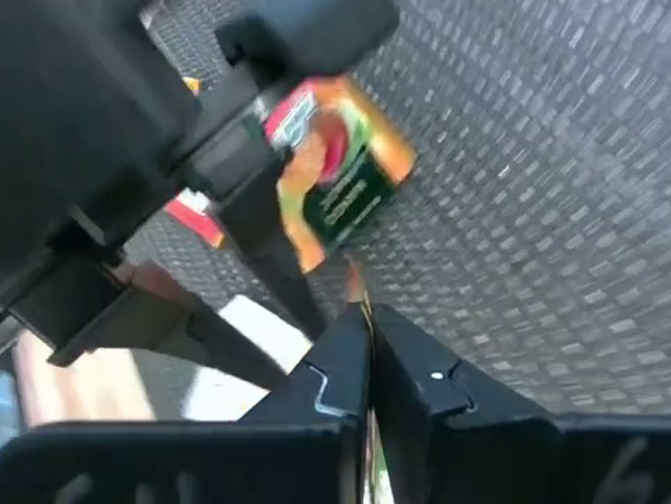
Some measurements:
From the lens, the spot at pixel <179, 51> is about 270 mm away.
The spot at pixel <199, 115> lies at roughly 117 mm from the camera.
Checking the spot at pixel <494, 217> against the spot at pixel <52, 398>, the one with less depth is the spot at pixel <494, 217>.
In this image, the depth of the spot at pixel <13, 46> is roughly 68 mm.
The depth of the spot at pixel <359, 38> is 122 mm.
From the viewpoint of this photo, the spot at pixel <550, 345> is 140 mm away.
